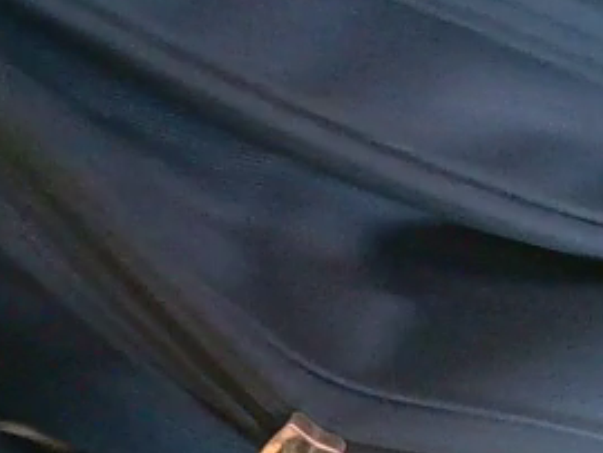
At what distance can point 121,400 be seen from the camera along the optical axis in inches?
6.46

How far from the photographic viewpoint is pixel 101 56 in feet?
0.556

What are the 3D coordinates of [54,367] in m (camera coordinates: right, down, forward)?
(-0.047, 0.027, 0.164)

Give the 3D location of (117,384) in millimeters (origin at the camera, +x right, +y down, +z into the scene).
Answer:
(-35, 30, 164)

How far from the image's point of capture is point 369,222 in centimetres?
18.1

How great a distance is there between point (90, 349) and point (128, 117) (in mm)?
45

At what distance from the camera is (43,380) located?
164 millimetres

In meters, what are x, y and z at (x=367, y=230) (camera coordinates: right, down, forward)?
(0.013, 0.001, 0.181)

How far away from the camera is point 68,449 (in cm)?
16.5

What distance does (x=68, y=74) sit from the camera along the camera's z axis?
169mm

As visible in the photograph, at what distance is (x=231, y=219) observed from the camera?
0.172 meters

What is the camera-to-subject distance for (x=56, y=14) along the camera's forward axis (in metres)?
0.168

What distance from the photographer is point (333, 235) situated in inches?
7.01
